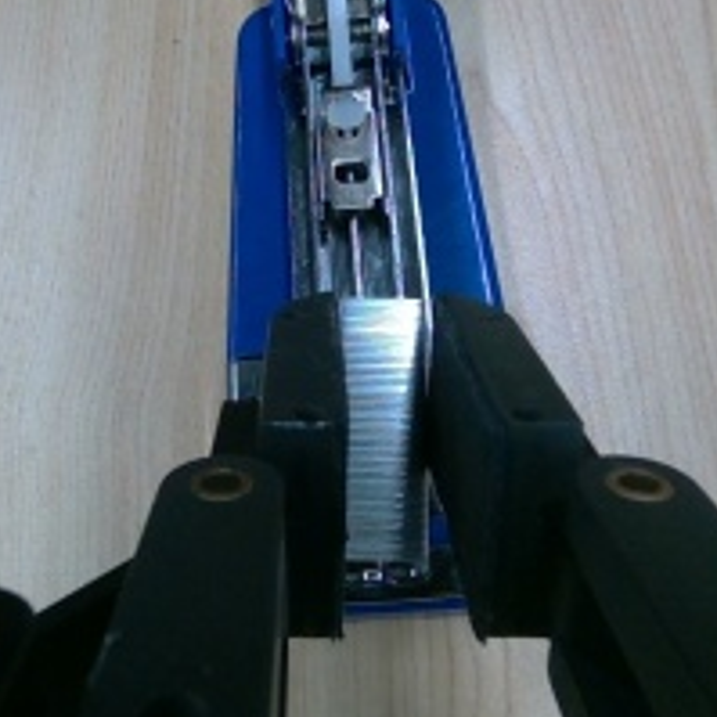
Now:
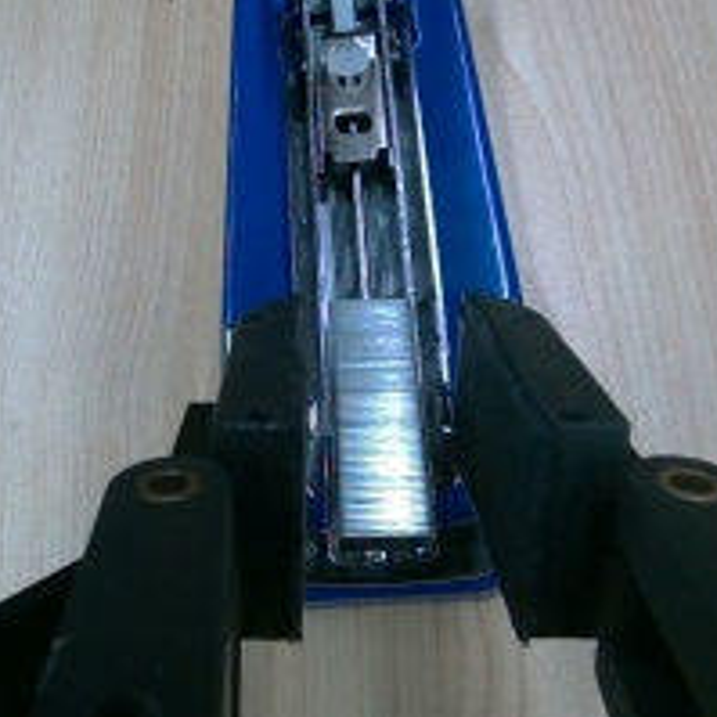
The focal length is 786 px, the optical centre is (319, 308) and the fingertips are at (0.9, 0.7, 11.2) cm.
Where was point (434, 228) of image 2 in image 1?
[426, 268]
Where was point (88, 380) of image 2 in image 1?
[100, 407]
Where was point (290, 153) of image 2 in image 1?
[291, 196]
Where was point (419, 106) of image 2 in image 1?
[412, 150]
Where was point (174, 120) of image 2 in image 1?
[180, 159]
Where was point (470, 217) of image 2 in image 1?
[459, 257]
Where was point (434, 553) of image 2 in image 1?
[426, 573]
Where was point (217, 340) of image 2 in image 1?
[223, 370]
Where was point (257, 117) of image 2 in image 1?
[260, 159]
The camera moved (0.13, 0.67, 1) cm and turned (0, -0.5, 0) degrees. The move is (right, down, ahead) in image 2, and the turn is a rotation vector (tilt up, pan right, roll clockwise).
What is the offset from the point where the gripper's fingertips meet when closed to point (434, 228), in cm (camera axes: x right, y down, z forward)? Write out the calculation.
In image 1: (426, 268)
Lens distortion: small
With the camera's turn undone = (426, 268) rotated by (0, 0.5, 0) degrees = (433, 268)
Shift in y = 268 - 228 = 40 px
Pixels from centre = 268 - 308 = -40 px
Depth = (focal length × move down - pixels from centre × move ahead) / shift = (786 × 0.67 - (-40) × 1) / 40 = (526.62 - (-40)) / 40 = 566.62 / 40 = 14.2 cm
Right of the camera = (x - centre x) × depth / focal length = (434 - 319) × 14.2 / 786 = 2.1 cm
Down from the camera = (y - centre y) × depth / focal length = (228 - 308) × 14.2 / 786 = -1.4 cm
From the fingertips = (right, down, depth) - fingertips = (2.1, -1.4, 14.2) - (0.9, 0.7, 11.2) = (1.2, -2.1, 3.0) cm
If I closed now, would that point be between the fingertips? no
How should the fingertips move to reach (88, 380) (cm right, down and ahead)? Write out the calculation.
In image 1: (100, 407)
Lens distortion: small
With the camera's turn undone = (100, 407) rotated by (0, 0.5, 0) degrees = (107, 407)
Shift in y = 407 - 380 = 27 px
Pixels from centre = 407 - 308 = 99 px
Depth = (focal length × move down - pixels from centre × move ahead) / shift = (786 × 0.67 - 99 × 1) / 27 = (526.62 - 99) / 27 = 427.62 / 27 = 15.8 cm
Right of the camera = (x - centre x) × depth / focal length = (88 - 319) × 15.8 / 786 = -4.6 cm
Down from the camera = (y - centre y) × depth / focal length = (380 - 308) × 15.8 / 786 = 1.4 cm
From the fingertips = (right, down, depth) - fingertips = (-4.6, 1.4, 15.8) - (0.9, 0.7, 11.2) = (-5.5, 0.7, 4.6) cm
If I closed now, would that point be between the fingertips? no
